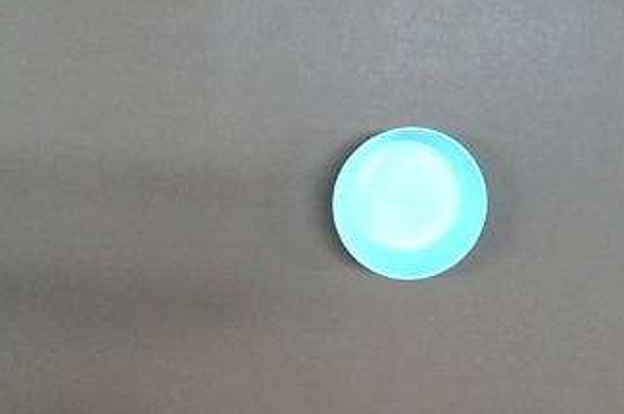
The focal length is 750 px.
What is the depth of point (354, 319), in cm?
63.9
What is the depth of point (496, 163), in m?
0.613
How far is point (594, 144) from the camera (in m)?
0.609
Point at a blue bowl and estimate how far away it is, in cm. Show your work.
Position in the image: (409, 204)
Edges: (333, 203), (486, 203)
Apparent size = 486 − 333 = 153 px
Real size ≈ 12.3 cm
Depth = focal length × real size ÷ apparent size = 750 × 12.3 ÷ 153 = 60.3 cm
